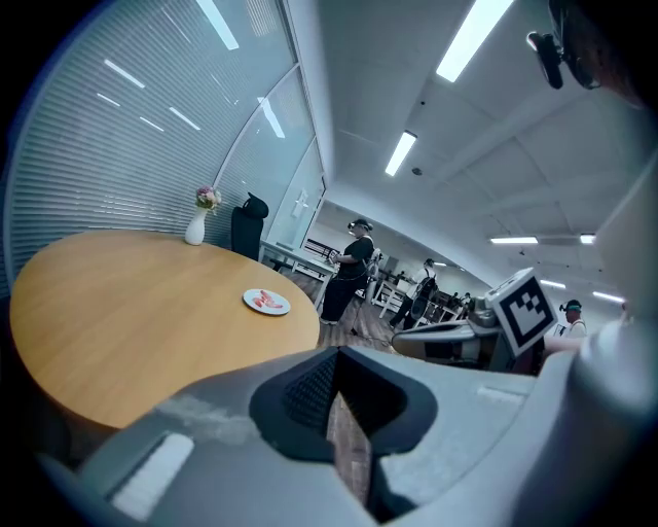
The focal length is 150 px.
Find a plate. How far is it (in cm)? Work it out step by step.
Location: (266, 302)
Edges: (242, 294), (289, 310)
Span in the image = √((289 - 242)² + (310 - 294)²) = 50 px
Physical span ≈ 15.6 cm
Distance from the camera = focal length · physical span / span in the image = 150 · 15.6 / 50 = 46.8 cm
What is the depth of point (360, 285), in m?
2.05
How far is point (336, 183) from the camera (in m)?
3.80
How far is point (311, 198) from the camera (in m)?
3.06
